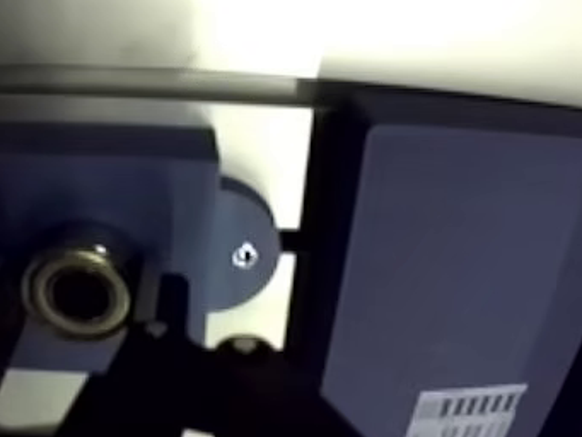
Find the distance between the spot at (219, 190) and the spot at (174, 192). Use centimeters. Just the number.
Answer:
1.2
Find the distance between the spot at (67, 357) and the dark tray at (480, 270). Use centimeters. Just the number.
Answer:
14.2
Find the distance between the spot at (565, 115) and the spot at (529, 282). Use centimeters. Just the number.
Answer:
6.6
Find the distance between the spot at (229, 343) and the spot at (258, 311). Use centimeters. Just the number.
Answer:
9.5
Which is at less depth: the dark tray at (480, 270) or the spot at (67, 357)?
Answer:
spot at (67, 357)
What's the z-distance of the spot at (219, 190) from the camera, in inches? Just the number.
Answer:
6.8
